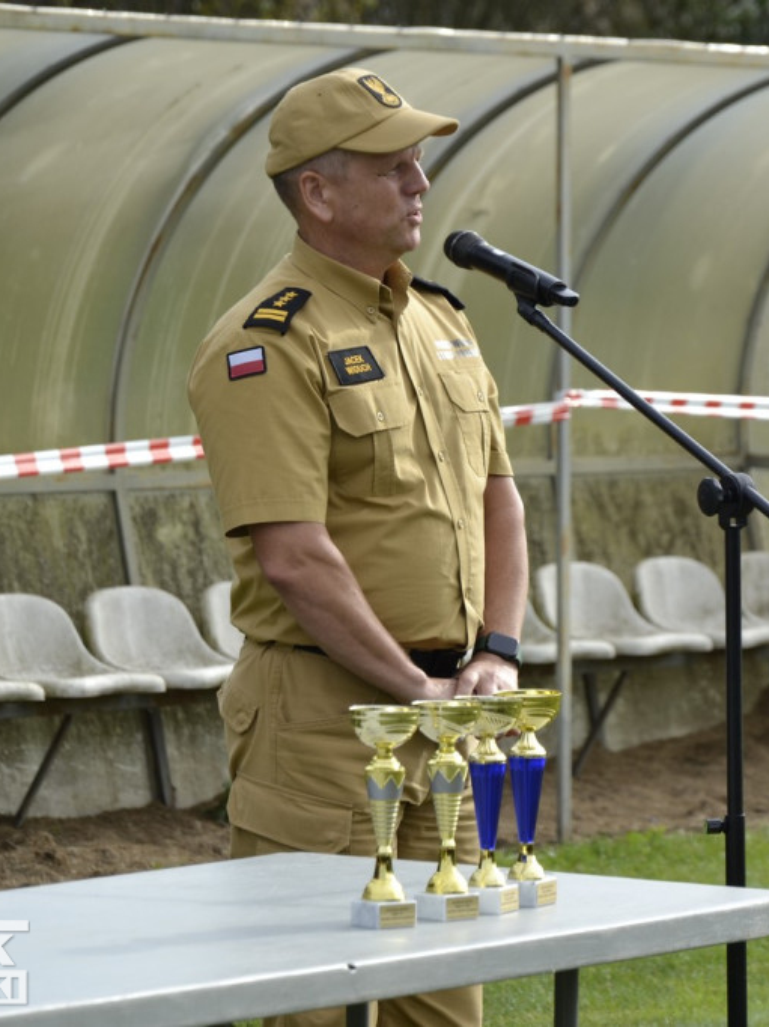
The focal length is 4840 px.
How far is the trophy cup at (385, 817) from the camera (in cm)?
689.8
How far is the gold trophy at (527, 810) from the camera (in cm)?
716.4
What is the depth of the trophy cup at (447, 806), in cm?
703.5
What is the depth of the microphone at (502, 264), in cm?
855.5
